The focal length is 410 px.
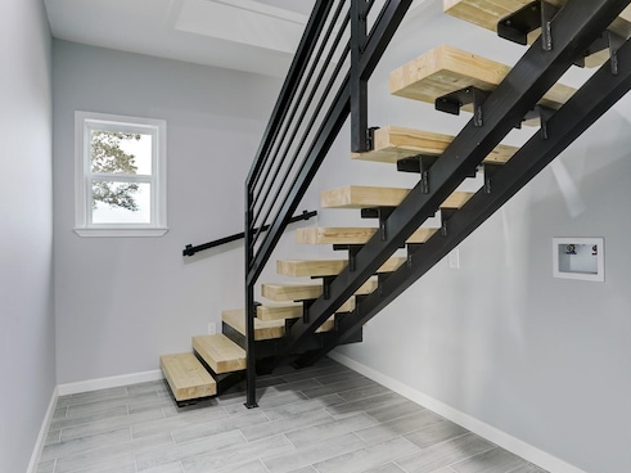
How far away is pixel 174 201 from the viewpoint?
137 inches

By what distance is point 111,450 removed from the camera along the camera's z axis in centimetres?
231

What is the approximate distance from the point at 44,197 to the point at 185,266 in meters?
1.24

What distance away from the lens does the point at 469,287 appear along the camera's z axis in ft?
8.33

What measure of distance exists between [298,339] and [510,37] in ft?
7.15

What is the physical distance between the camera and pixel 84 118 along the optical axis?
124 inches

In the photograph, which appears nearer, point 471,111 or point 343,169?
point 471,111

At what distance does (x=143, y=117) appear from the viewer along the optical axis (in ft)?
11.0

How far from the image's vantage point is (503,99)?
1.39 m

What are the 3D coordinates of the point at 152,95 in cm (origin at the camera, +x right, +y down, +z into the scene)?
(-136, -117, 337)

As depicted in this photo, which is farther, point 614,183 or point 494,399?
point 494,399

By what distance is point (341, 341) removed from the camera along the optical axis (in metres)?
3.07

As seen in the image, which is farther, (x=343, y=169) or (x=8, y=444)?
(x=343, y=169)

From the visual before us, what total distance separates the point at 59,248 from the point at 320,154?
2.29 meters

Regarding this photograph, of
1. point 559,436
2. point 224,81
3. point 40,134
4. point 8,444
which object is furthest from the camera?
point 224,81

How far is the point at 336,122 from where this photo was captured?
6.14 ft

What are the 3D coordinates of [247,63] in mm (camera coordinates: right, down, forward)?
(-592, -1503, 3527)

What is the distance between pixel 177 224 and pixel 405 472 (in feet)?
8.24

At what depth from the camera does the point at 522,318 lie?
2222 millimetres

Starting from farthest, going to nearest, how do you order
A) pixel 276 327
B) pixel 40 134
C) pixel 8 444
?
1. pixel 276 327
2. pixel 40 134
3. pixel 8 444

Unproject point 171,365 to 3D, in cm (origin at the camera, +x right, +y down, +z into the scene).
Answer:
(-112, 100, 318)

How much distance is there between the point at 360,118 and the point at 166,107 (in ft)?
7.79

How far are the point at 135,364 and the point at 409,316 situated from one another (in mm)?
2233
